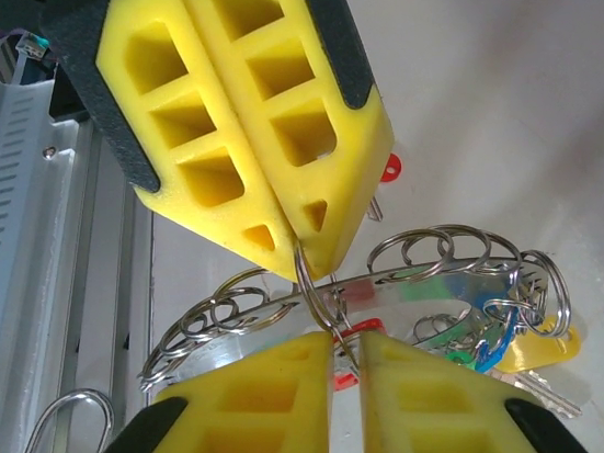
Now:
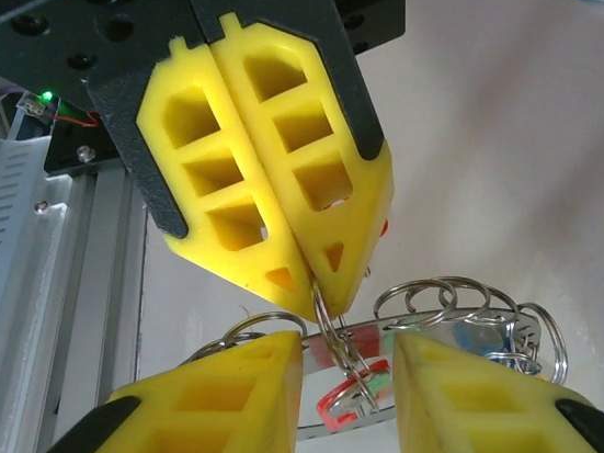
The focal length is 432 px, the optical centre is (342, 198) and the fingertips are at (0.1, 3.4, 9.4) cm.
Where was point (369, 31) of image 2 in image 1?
out of view
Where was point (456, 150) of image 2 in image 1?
[475, 88]
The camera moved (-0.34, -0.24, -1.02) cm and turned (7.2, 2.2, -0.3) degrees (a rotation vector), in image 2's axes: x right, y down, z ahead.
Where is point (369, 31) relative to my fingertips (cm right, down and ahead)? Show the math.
Match in image 1: out of view, so can't triangulate
Depth ≈ 13.8 cm
Right of the camera = (x − centre x) × depth ÷ focal length = (369 − 342) × 13.8 ÷ 432 = 0.9 cm
Down from the camera = (y − centre y) × depth ÷ focal length = (31 − 198) × 13.8 ÷ 432 = -5.3 cm
Offset = (right, down, depth) − fingertips = (0.9, -5.3, 13.8) − (0.1, 3.4, 9.4) = (0.8, -8.7, 4.4) cm
If I closed now, would that point be between the fingertips? no
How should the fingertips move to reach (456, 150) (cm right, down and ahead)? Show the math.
Match in image 1: (475, 88)
Lens distortion: small
With the camera's turn undone = (475, 88) rotated by (-7.2, -2.2, 0.3) degrees = (455, 146)
Disparity in y = 146 − 150 = -4 px, too small to triangulate
Depth ≈ 32.3 cm
Right of the camera = (x − centre x) × depth ÷ focal length = (456 − 342) × 32.3 ÷ 432 = 8.5 cm
Down from the camera = (y − centre y) × depth ÷ focal length = (150 − 198) × 32.3 ÷ 432 = -3.6 cm
Offset = (right, down, depth) − fingertips = (8.5, -3.6, 32.3) − (0.1, 3.4, 9.4) = (8.4, -7.0, 22.9) cm
If I closed now, would that point be between the fingertips? no
